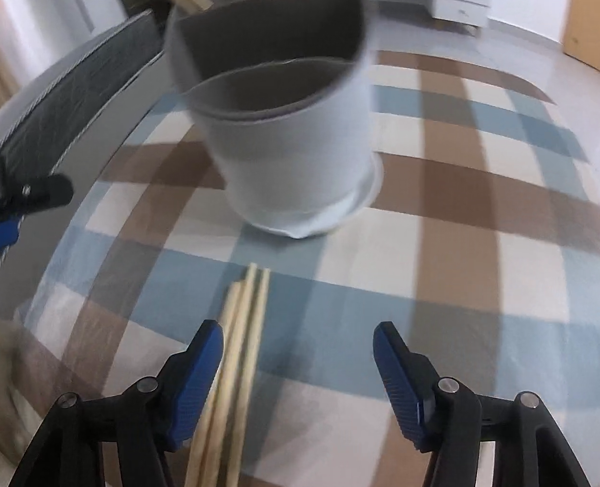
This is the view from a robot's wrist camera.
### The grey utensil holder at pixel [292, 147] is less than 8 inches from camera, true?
yes

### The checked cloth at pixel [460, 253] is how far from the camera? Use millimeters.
roughly 179 millimeters

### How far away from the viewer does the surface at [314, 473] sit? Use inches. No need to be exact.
roughly 5 inches

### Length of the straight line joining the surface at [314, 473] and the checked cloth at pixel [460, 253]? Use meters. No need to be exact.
roughly 0.16 meters

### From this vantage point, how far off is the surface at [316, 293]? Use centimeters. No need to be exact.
roughly 18 centimeters

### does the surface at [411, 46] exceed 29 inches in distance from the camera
yes

